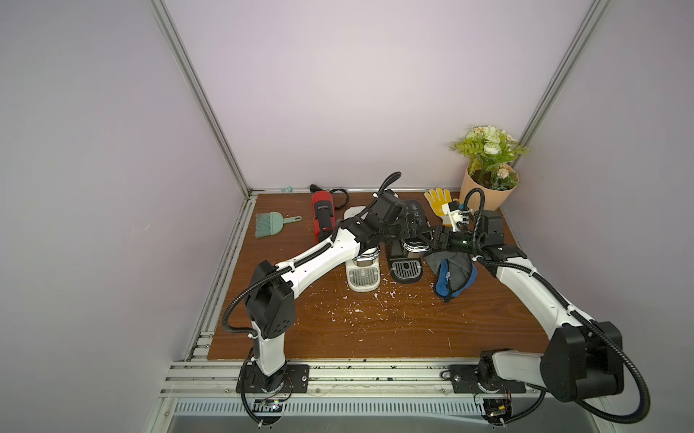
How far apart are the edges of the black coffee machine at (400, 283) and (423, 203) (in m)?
0.295
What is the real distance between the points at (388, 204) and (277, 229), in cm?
63.0
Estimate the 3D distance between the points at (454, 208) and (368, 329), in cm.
46.4
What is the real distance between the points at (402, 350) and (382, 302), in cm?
15.7
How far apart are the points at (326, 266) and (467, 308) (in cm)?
60.7
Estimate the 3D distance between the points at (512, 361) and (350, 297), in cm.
49.5
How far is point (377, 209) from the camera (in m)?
0.632
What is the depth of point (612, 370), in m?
0.410
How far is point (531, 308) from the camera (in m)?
0.502
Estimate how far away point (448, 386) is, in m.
0.738
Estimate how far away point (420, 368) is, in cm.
77.7
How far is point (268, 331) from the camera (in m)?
0.475
